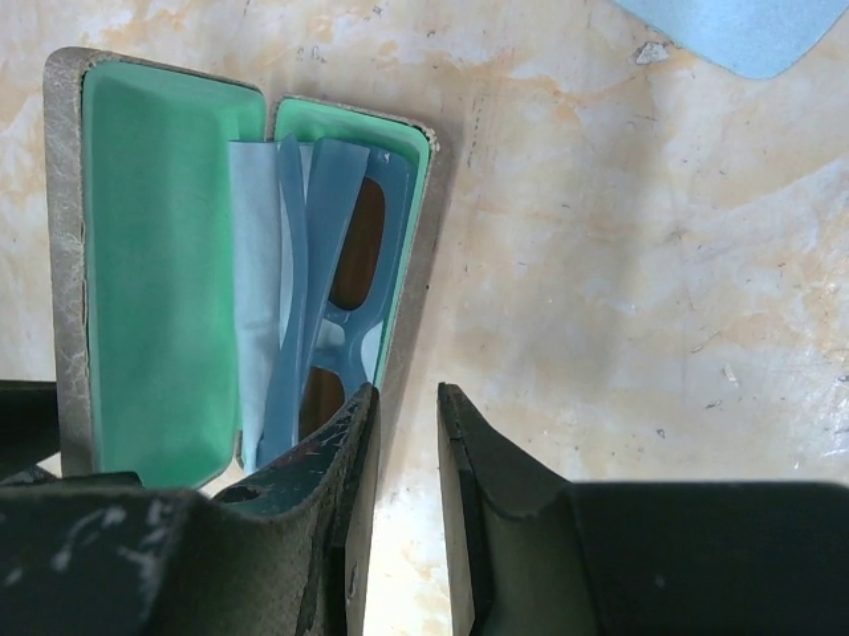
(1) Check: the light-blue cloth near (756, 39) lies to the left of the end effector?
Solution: No
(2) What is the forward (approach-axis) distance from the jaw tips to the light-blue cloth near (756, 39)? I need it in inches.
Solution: Around 2.2 inches
